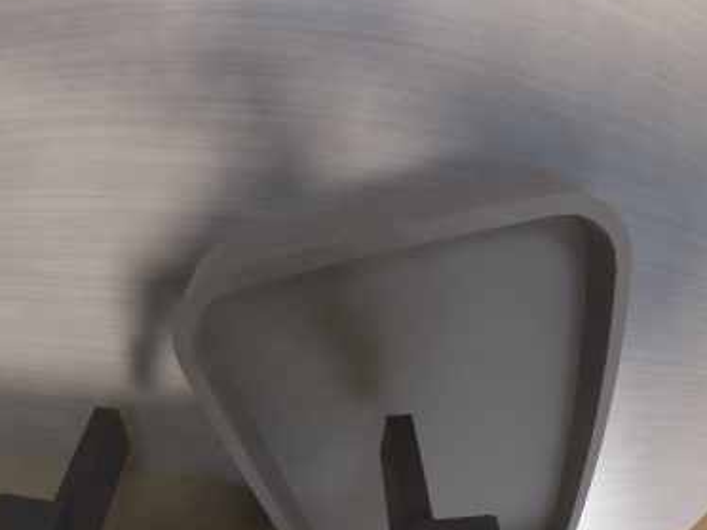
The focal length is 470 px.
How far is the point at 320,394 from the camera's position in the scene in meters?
0.107

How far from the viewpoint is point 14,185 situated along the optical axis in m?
0.080

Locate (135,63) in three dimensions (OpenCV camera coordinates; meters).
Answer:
(-0.037, -0.037, 0.073)

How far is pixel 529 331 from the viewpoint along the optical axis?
0.337 feet

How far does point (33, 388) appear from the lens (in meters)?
0.104

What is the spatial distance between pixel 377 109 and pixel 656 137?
0.061 metres

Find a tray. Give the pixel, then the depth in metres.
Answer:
(424, 346), 0.102 metres

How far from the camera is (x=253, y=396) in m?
0.106

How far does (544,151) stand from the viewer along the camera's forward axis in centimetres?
8.7

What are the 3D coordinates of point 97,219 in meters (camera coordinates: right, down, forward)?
(-0.051, -0.011, 0.086)

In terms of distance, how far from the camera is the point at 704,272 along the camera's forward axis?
0.336 ft

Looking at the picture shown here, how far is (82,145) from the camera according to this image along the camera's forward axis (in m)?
0.079
